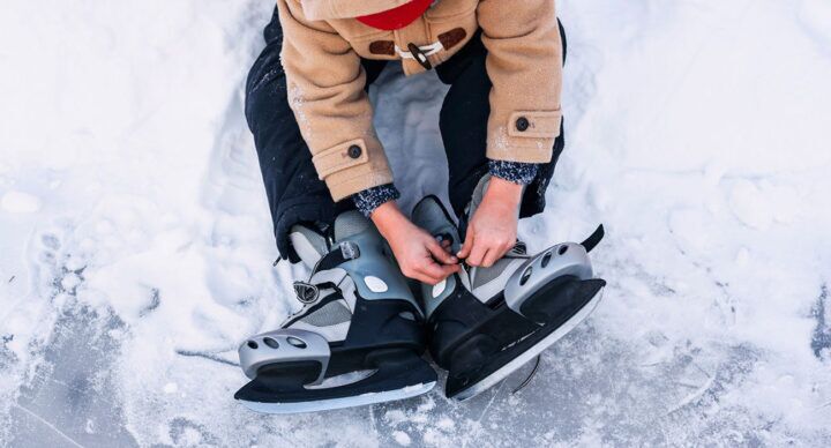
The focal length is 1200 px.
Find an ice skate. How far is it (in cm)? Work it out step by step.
Position in the image: (503, 305)
Edges: (429, 344), (600, 236)
Span in the image = sqrt((600 - 429)^2 + (344 - 236)^2) = 202 px
True span ≈ 25.4 cm
Distance from the camera = focal length * true span / span in the image = 1200 * 25.4 / 202 = 150.9 cm
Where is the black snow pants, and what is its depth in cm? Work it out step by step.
Position in the image: (296, 154)
Edges: (254, 142), (561, 128)
Span in the image = sqrt((561 - 254)^2 + (142 - 128)^2) = 307 px
True span ≈ 41.0 cm
Distance from the camera = focal length * true span / span in the image = 1200 * 41.0 / 307 = 160.3 cm
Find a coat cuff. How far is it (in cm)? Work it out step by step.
Position in the image: (352, 168)
Edges: (317, 172), (387, 163)
Span in the image = sqrt((387 - 317)^2 + (172 - 163)^2) = 71 px
True span ≈ 8.9 cm
Distance from the camera = focal length * true span / span in the image = 1200 * 8.9 / 71 = 150.4 cm
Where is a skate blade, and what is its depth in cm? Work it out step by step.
Position in the image: (339, 402)
Edges: (242, 404), (432, 388)
Span in the image = sqrt((432 - 242)^2 + (404 - 388)^2) = 191 px
True span ≈ 23.3 cm
Distance from the camera = focal length * true span / span in the image = 1200 * 23.3 / 191 = 146.4 cm
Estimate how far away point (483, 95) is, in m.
1.583
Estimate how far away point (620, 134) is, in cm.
172.7
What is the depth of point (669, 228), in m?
1.664
